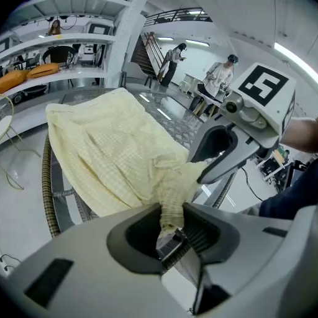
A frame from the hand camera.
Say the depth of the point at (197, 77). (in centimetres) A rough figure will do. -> The camera sees the point at (197, 77) at a depth of 307 cm.
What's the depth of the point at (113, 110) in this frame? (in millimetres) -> The point at (113, 110) is at a depth of 229 mm.
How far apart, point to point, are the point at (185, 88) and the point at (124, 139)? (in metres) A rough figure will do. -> Measured point to point, the point at (185, 88) and the point at (124, 139) are 4.30 m apart.
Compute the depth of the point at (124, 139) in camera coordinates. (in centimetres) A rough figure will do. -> The camera sees the point at (124, 139) at a depth of 17 cm.
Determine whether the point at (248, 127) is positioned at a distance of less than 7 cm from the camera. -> No.
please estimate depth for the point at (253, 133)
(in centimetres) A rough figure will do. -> The z-distance from the camera to the point at (253, 133) is 9 cm.
